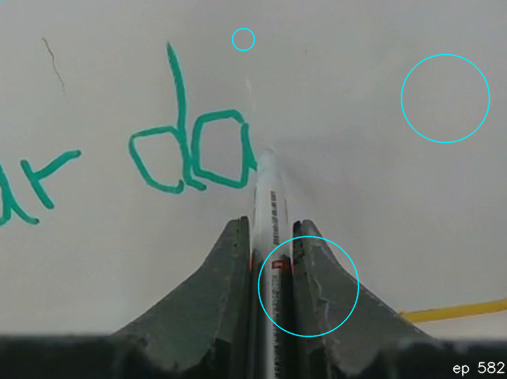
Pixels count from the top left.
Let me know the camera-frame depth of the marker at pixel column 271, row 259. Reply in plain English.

The marker at pixel column 271, row 259 has a depth from the camera of 12.9 cm.

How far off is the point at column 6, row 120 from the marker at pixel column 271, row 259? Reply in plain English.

The distance from the marker at pixel column 271, row 259 to the point at column 6, row 120 is 14.0 cm.

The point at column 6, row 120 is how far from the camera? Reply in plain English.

Measured from the camera, the point at column 6, row 120 is 22.2 cm away.

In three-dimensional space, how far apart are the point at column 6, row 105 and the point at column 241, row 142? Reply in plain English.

Going straight from the point at column 6, row 105 to the point at column 241, row 142 covers 8.8 cm.

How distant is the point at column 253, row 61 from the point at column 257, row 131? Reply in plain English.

The direct distance between the point at column 257, row 131 and the point at column 253, row 61 works out to 2.8 cm.

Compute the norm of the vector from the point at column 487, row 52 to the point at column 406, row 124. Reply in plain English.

A string stretched from the point at column 487, row 52 to the point at column 406, row 124 would measure 4.0 cm.

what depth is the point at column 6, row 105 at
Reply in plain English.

The point at column 6, row 105 lies at roughly 21.9 cm from the camera.

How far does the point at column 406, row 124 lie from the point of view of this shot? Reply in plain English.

The distance from the camera to the point at column 406, row 124 is 22.6 cm.

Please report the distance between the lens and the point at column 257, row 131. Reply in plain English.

The distance from the camera to the point at column 257, row 131 comes out to 22.5 cm.

